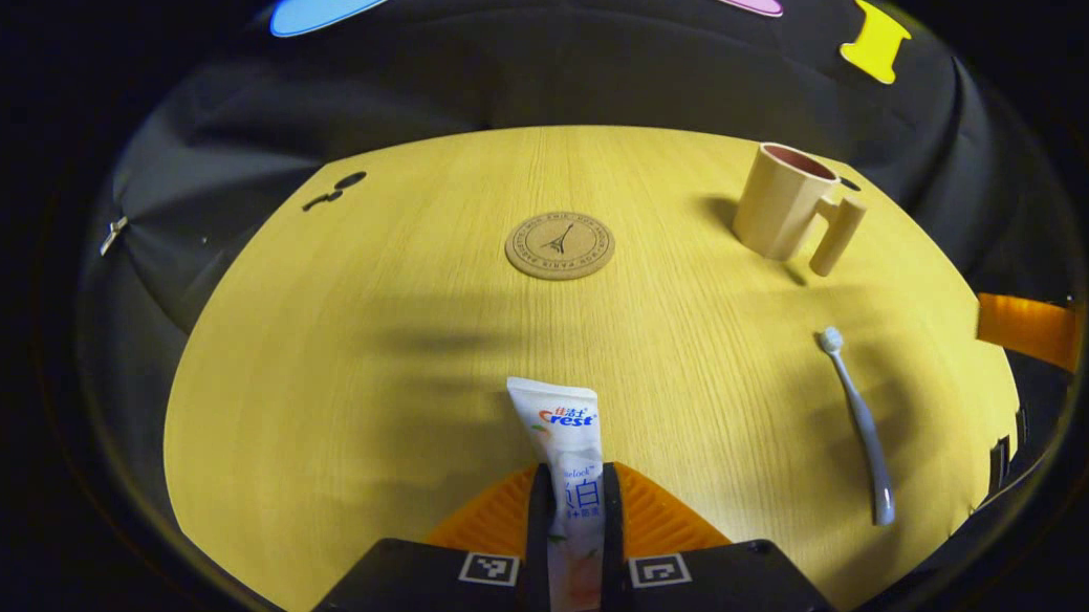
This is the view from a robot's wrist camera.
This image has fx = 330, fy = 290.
> How broad is the round cork coaster?
(A) 9cm
(B) 3cm
(C) 2cm
(D) 5cm
A
> What's the depth of the toothbrush in this frame?
(A) 30cm
(B) 63cm
(C) 21cm
(D) 44cm
C
> Which is at less depth: the white toothpaste tube or the cup?
(A) the white toothpaste tube
(B) the cup
A
